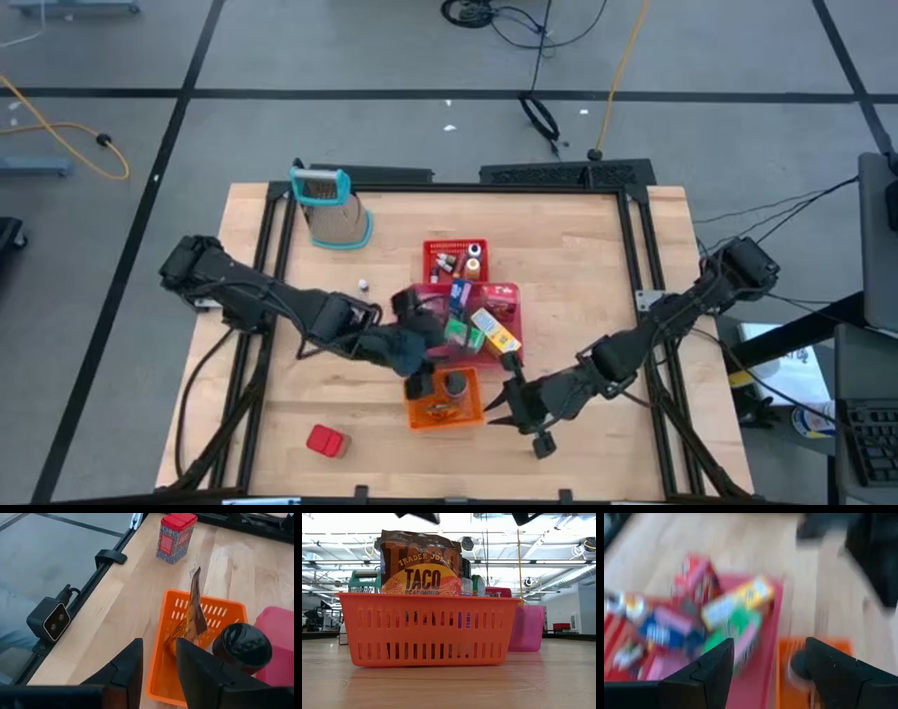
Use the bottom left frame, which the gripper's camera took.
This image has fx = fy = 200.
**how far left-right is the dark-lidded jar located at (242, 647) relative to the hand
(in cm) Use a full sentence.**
The TCP must translate sideways to align with the dark-lidded jar located at (242, 647), by 7.3 cm to the right.

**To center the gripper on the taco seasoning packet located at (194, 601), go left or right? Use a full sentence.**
To center on the taco seasoning packet located at (194, 601), the arm must translate right.

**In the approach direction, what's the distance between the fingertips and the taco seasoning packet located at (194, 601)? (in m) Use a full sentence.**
The remaining forward travel before the fingers are even with the taco seasoning packet located at (194, 601) is 0.077 m.

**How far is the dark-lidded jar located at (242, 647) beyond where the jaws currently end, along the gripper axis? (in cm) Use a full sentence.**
For the fingertips to be even with the dark-lidded jar located at (242, 647), the arm must advance 4.2 cm.

